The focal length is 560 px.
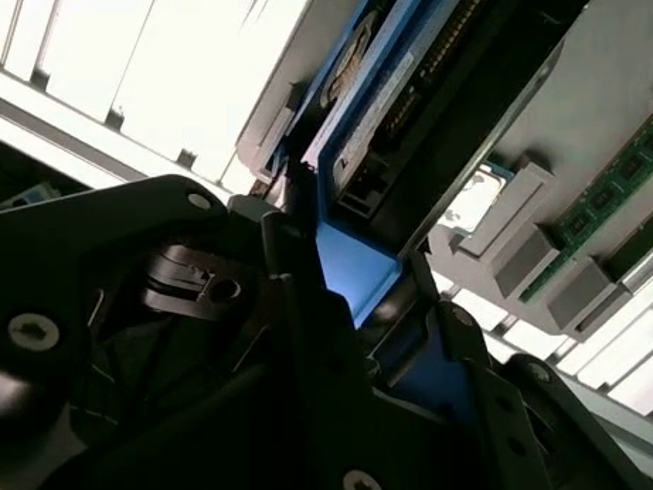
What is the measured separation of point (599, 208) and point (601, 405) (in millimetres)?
153

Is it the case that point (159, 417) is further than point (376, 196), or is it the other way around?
point (376, 196)

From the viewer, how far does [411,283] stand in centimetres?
13.3

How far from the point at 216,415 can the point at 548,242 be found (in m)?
0.23

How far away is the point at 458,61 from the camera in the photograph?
4.89 inches

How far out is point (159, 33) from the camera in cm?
25.4

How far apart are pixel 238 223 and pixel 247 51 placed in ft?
0.54

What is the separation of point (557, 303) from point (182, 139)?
0.695ft

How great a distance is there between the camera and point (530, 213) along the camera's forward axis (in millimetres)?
274

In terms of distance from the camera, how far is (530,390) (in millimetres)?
116

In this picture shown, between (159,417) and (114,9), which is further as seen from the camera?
(114,9)

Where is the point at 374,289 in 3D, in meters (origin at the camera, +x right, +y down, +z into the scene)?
(0.011, 0.010, 0.132)

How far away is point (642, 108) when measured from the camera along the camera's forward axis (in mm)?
259

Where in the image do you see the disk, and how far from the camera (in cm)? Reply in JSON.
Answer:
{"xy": [436, 64], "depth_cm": 12.5}

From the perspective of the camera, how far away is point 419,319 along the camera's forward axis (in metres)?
0.13

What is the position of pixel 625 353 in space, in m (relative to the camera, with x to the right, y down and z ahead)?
(0.173, 0.063, 0.331)

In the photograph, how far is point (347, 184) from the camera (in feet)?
0.43
